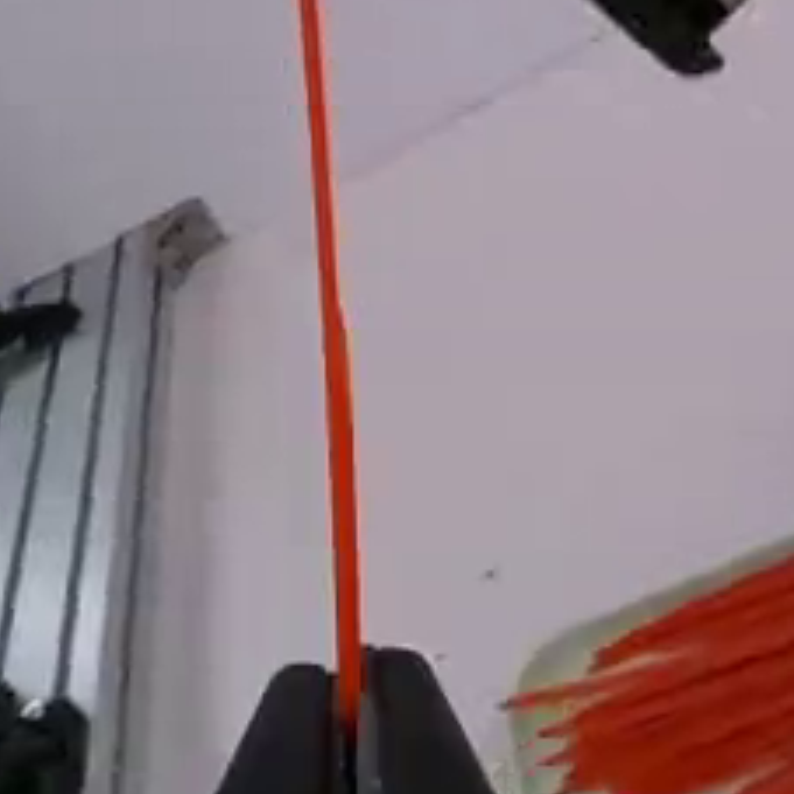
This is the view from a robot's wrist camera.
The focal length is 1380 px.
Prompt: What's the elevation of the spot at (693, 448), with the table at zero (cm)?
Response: about 0.0 centimeters

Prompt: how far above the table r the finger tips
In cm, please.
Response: about 32.2 centimeters

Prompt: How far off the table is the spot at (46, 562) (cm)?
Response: about 3.7 centimeters

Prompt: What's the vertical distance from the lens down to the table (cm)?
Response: about 39.3 centimeters

